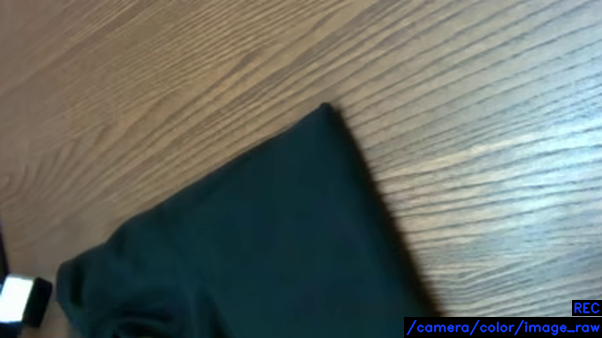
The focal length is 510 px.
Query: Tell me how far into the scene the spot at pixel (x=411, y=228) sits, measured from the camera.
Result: 32.4 centimetres.
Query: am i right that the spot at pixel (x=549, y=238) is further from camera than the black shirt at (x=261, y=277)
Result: No.
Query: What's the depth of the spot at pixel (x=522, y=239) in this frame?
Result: 28.2 centimetres.
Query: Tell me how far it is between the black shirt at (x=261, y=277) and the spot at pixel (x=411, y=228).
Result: 11.6 centimetres.
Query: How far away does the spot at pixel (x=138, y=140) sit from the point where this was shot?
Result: 47.9 centimetres.
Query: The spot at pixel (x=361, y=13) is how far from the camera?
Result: 34.5 centimetres.
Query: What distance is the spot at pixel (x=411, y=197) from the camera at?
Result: 32.4 centimetres.
